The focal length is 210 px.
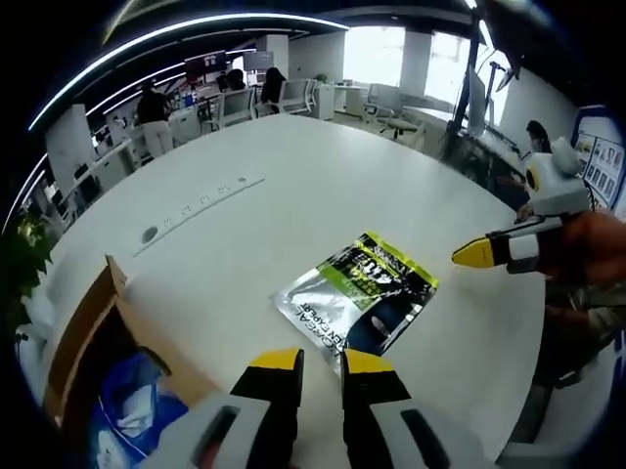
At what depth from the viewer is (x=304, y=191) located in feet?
1.130

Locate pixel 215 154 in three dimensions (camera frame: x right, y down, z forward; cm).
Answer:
(-30.9, -28.7, 48.9)

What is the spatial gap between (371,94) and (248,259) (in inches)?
159.49

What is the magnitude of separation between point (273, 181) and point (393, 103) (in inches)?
146.14

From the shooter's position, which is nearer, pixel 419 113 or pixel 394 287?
pixel 394 287

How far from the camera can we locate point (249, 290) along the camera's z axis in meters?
0.218

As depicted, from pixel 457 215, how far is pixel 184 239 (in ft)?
1.551

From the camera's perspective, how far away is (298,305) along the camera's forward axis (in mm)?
207

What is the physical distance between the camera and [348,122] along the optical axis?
3110 millimetres

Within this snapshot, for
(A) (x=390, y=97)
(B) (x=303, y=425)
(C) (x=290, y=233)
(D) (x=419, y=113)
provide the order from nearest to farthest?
(B) (x=303, y=425) → (C) (x=290, y=233) → (D) (x=419, y=113) → (A) (x=390, y=97)

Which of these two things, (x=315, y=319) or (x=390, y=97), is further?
(x=390, y=97)

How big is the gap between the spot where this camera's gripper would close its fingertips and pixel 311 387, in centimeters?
7.4

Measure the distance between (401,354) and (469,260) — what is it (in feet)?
0.384

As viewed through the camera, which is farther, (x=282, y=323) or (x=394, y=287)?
(x=394, y=287)

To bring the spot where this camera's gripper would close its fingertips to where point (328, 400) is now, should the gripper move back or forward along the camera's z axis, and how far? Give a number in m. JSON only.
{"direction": "forward", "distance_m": 0.022}

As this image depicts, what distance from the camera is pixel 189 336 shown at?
6.92 inches

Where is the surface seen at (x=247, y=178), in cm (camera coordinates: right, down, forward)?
(-15.2, -15.4, 38.1)

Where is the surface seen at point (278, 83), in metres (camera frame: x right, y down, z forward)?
(-0.567, -2.188, 1.923)

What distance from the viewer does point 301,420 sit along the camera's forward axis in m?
0.133

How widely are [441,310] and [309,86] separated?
305.0 centimetres

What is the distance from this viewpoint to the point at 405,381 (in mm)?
155

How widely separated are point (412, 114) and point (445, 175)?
1642mm

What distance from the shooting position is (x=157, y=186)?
39.6cm

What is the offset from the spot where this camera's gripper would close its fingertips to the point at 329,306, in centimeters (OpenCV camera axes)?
(0.9, 0.3, 8.2)

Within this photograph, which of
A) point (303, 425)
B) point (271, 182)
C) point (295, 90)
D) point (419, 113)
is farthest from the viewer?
point (295, 90)

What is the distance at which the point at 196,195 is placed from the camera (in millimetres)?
347

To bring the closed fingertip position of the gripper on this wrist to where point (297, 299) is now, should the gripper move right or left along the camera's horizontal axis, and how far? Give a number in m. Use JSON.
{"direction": "left", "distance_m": 0.023}
